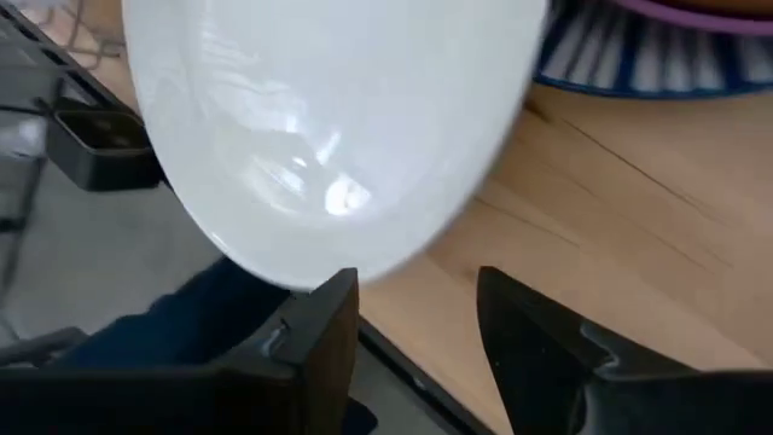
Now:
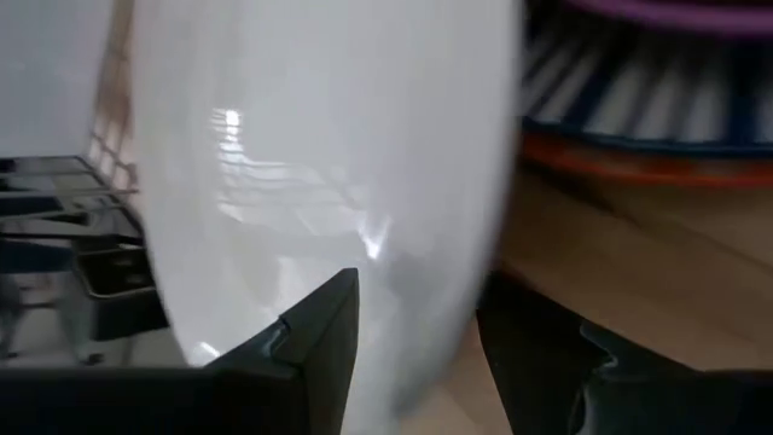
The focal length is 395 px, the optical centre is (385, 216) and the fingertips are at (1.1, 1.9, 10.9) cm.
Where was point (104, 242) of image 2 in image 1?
[77, 101]
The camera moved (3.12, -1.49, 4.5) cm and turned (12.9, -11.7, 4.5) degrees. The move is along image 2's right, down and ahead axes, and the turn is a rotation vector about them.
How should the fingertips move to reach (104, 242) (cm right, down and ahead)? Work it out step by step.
In image 1: (77, 101)
Lens distortion: small
Corrected for the turn = (77, 101) rotated by (-12.9, 11.7, -4.5) degrees = (194, 219)
Parallax in x = 194 − 104 = 90 px
Pixels from centre = 194 − 385 = -191 px
Depth = (focal length × move right − pixels from centre × move ahead) ÷ parallax = (395 × 3.12 − (-191) × 4.5) ÷ 90 = (1232.4 − (-859.5)) ÷ 90 = 2091.9 ÷ 90 = 23.2 cm
Right of the camera ≈ -16.8 cm
Down from the camera ≈ 1.5 cm
From the fingertips = (right, down, depth) − fingertips = (-16.8, 1.5, 23.2) − (1.1, 1.9, 10.9) = (-17.9, -0.4, 12.3) cm
Between the fingers? no
